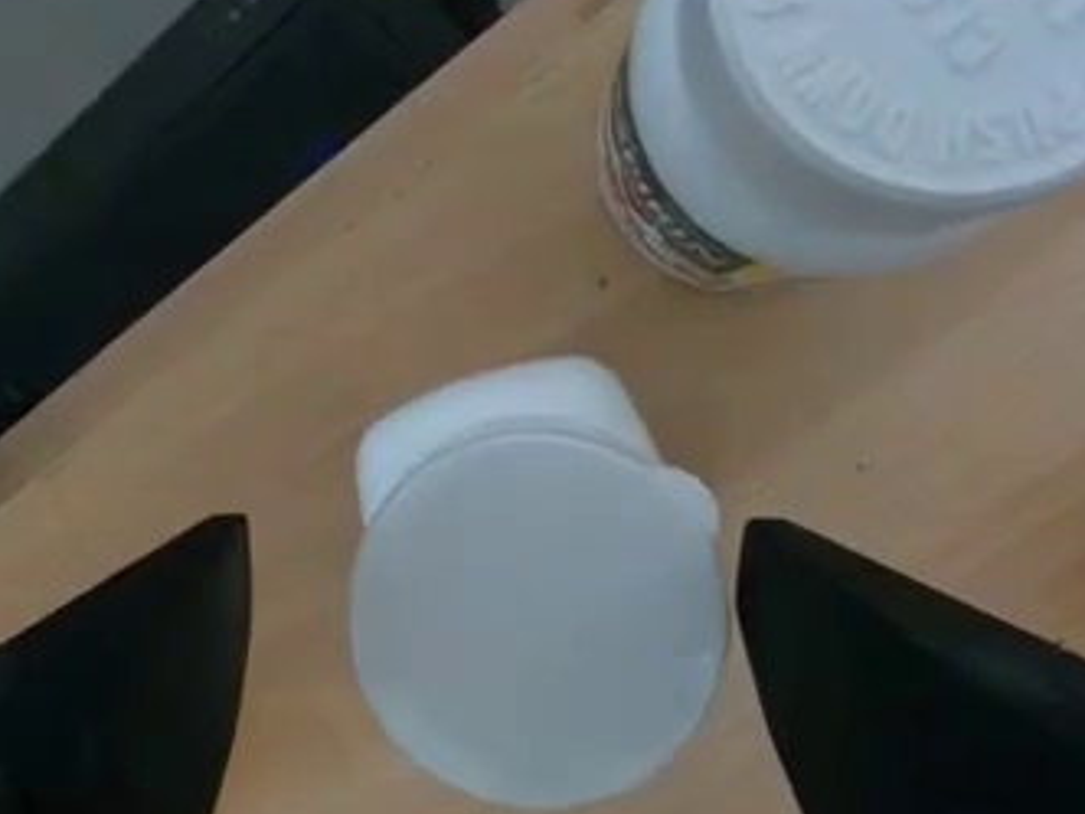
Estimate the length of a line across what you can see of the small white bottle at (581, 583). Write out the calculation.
Real size: about 3.6 cm
Edges: (354, 583), (723, 583)
Size in pixels = 723 - 354 = 369 px
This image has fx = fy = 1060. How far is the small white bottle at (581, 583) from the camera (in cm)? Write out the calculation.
Distance = focal length * real size / size in pixels = 1060 * 3.6 / 369 = 10.3 cm
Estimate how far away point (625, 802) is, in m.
0.190
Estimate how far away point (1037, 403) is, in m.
0.179
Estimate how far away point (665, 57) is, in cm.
11.4
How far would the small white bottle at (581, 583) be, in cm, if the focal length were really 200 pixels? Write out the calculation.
Distance = focal length * real size / size in pixels = 200 * 3.6 / 369 = 2.0 cm
